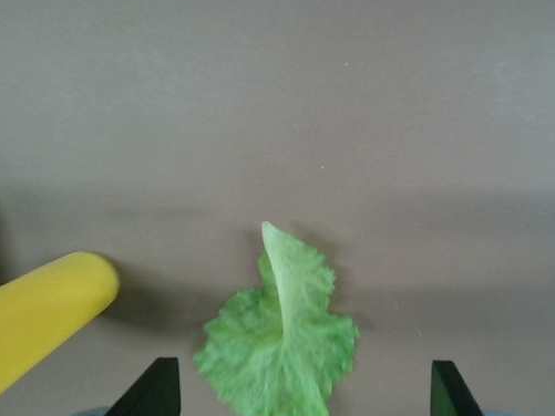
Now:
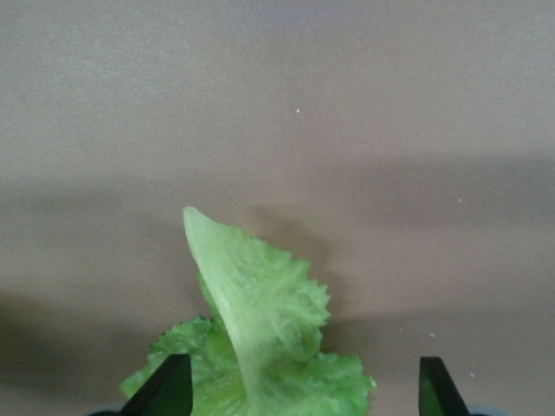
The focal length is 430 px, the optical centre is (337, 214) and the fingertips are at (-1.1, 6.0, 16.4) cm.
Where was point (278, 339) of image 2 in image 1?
[304, 300]
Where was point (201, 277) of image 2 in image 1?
[266, 260]
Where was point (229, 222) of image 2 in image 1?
[284, 230]
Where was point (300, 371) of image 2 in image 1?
[314, 322]
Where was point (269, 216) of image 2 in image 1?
[301, 228]
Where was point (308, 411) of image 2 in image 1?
[317, 350]
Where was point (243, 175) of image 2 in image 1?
[288, 202]
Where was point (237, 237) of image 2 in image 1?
[288, 238]
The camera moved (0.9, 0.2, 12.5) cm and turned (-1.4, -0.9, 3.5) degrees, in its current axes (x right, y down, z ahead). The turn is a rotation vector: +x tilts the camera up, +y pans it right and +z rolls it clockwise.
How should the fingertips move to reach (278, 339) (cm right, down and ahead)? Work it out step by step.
Same point in image 1: (304, 300)
Lens distortion: small
With the camera's turn undone = (304, 300) rotated by (1.4, 0.9, -3.5) degrees = (316, 291)
Shift in y = 291 - 339 = -48 px
Pixels from centre = 291 - 214 = 77 px
Depth = (focal length * move down - pixels from centre * move ahead) / shift = (430 * 0.2 - 77 * 12.5) / (-48) = (86 - 962.5) / (-48) = -876.5 / (-48) = 18.3 cm
Right of the camera = (x - centre x) * depth / focal length = (278 - 337) * 18.3 / 430 = -2.5 cm
Down from the camera = (y - centre y) * depth / focal length = (339 - 214) * 18.3 / 430 = 5.3 cm
From the fingertips = (right, down, depth) - fingertips = (-2.5, 5.3, 18.3) - (-1.1, 6.0, 16.4) = (-1.4, -0.7, 1.9) cm
Between the fingers? no
